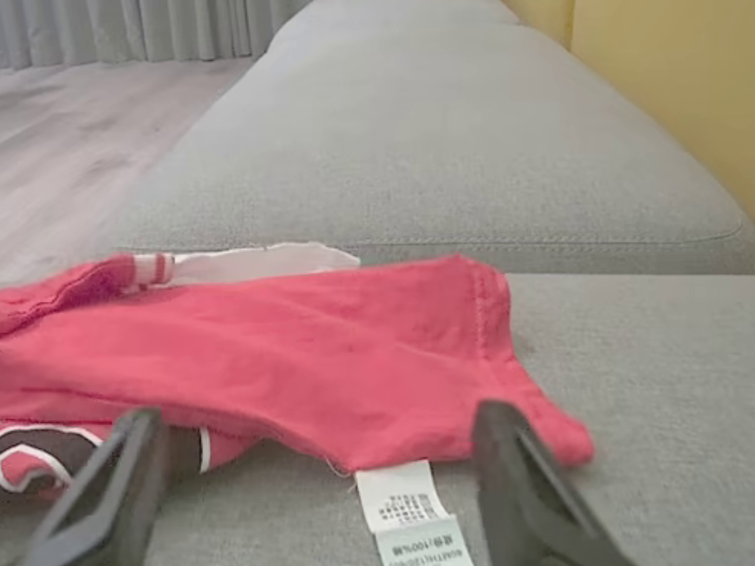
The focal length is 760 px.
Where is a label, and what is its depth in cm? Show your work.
Pixel: (430, 545)
Edge pixels: (381, 565), (462, 532)
Size in the image = √((462 - 381)² + (565 - 532)²) = 87 px
Real size ≈ 2.7 cm
Depth = focal length × real size / size in the image = 760 × 2.7 / 87 = 23.6 cm
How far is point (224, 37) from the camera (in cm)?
358.4
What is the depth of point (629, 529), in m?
0.229
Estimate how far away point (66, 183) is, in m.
1.945
